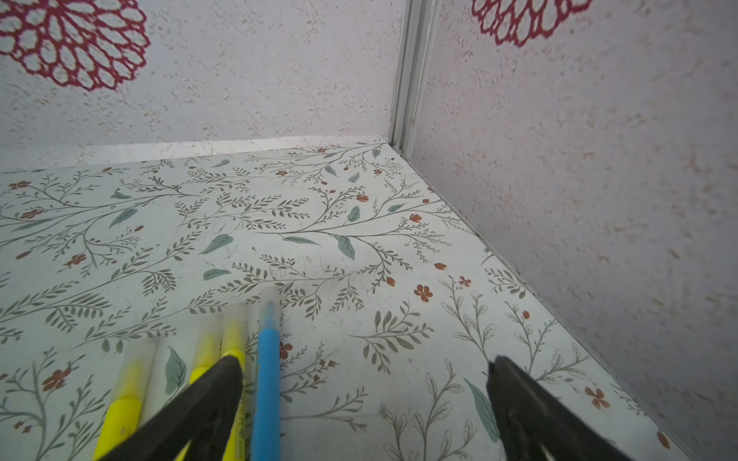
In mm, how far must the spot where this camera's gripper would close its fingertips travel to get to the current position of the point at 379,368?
103

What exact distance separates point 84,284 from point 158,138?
0.901 ft

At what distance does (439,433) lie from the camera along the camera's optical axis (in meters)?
0.16

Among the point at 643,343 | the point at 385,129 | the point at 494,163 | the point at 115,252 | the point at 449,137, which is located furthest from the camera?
the point at 385,129

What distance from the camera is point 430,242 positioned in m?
0.29

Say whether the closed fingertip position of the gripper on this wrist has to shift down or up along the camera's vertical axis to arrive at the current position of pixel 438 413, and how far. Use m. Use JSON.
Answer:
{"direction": "down", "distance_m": 0.064}

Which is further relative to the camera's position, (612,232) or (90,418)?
(612,232)

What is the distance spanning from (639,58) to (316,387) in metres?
0.33

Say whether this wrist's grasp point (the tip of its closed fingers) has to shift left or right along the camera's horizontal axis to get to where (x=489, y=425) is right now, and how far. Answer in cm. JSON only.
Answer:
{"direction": "right", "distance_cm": 7.9}

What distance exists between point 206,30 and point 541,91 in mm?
433

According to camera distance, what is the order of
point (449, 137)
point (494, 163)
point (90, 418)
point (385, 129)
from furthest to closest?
1. point (385, 129)
2. point (449, 137)
3. point (494, 163)
4. point (90, 418)

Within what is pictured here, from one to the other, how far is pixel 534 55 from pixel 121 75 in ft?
1.71

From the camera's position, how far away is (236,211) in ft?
1.00

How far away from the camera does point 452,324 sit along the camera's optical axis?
0.22m

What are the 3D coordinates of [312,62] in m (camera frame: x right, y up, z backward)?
(-0.088, 0.251, -0.423)

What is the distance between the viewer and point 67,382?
6.53 inches

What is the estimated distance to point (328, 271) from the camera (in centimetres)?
24.9

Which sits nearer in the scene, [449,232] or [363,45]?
[449,232]

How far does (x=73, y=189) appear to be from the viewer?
1.021 ft

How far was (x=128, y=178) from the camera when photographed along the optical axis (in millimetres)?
336

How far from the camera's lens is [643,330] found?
0.730 feet

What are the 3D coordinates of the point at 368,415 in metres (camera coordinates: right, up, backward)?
(0.001, -0.113, -0.165)

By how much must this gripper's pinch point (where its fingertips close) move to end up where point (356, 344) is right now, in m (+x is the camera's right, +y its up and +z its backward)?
(-0.008, -0.034, -0.103)

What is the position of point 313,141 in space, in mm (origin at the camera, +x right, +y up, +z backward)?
(-100, 149, -486)

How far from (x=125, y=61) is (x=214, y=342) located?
15.40 inches

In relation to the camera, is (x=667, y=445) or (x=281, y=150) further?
(x=281, y=150)

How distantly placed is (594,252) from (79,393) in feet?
1.37
